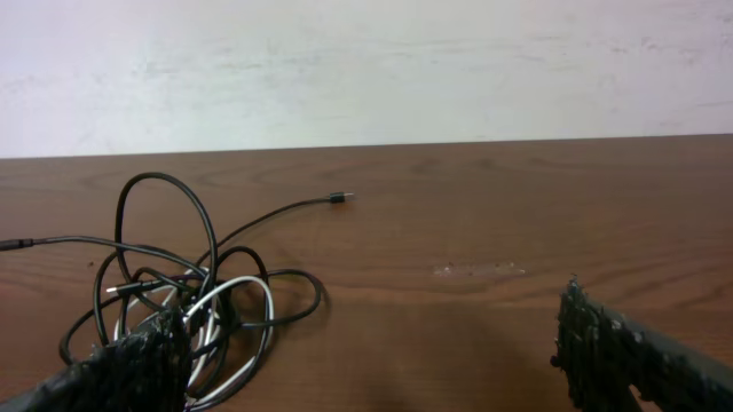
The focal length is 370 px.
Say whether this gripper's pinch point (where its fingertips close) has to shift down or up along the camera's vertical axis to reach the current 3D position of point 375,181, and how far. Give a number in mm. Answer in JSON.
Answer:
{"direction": "up", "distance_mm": 66}

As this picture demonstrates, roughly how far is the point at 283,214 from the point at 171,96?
1.054 feet

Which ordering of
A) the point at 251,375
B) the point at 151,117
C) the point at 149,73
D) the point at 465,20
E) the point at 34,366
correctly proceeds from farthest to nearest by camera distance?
the point at 151,117
the point at 149,73
the point at 465,20
the point at 34,366
the point at 251,375

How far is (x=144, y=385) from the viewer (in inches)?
3.11

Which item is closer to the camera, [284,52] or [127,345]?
[127,345]

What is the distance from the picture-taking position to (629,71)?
0.526 metres

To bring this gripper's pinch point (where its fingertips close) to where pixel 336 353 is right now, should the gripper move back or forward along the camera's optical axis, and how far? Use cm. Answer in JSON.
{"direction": "forward", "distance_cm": 18.9}

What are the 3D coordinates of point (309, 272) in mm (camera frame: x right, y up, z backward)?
(-52, -67, -365)

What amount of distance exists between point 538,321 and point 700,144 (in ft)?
1.502

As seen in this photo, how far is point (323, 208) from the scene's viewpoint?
1.514ft

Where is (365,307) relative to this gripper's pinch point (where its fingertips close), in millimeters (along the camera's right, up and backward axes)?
(3, -54, -226)

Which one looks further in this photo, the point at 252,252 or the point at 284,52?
the point at 284,52

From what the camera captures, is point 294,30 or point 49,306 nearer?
point 49,306

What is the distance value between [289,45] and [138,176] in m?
0.309

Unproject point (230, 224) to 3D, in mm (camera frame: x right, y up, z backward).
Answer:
(-159, -25, -447)

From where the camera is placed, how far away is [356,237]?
1.336ft

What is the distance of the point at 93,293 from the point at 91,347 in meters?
0.047

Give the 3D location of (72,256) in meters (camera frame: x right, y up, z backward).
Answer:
(-0.328, -0.060, -0.416)

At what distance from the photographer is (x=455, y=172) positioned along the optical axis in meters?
0.517

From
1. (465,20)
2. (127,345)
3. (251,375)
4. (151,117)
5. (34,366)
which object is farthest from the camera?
(151,117)

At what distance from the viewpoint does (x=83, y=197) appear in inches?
21.33

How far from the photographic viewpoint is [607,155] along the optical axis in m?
0.526

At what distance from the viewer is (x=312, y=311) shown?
0.313m

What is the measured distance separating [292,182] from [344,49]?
20.8cm

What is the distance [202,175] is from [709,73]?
0.753m

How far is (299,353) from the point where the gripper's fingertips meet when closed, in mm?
213

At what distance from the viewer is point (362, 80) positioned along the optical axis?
1.836ft
